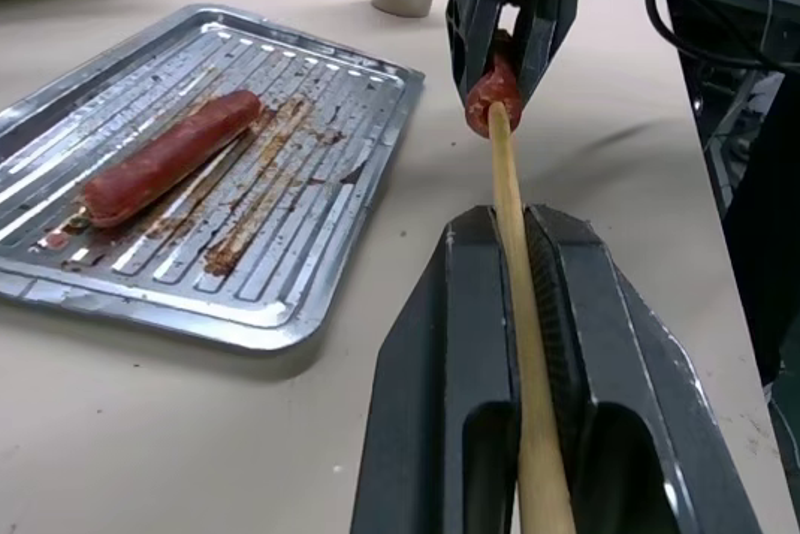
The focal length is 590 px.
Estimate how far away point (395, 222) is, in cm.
22.9
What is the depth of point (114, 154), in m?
0.221
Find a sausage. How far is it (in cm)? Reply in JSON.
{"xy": [133, 183], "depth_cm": 19.4}
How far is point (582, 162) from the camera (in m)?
0.309
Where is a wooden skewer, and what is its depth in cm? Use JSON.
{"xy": [543, 486], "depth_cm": 6.2}
